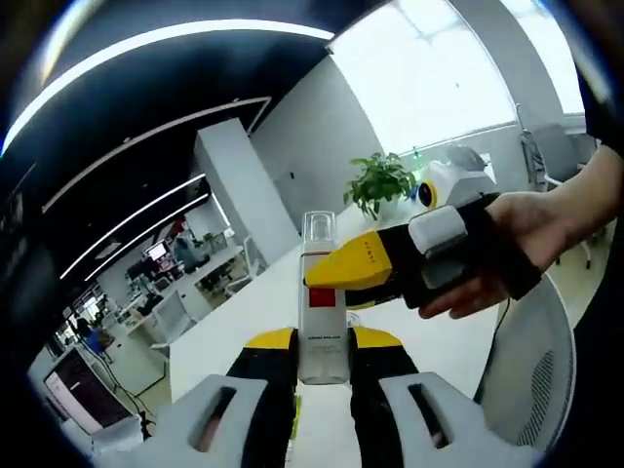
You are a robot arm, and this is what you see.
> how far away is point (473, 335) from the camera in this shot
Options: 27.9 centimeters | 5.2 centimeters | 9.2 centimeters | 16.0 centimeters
27.9 centimeters
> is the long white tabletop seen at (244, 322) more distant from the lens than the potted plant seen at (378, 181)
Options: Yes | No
No
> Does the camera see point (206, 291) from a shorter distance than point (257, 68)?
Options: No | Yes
No
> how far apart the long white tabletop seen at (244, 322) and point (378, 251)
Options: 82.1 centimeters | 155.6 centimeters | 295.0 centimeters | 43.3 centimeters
82.1 centimeters
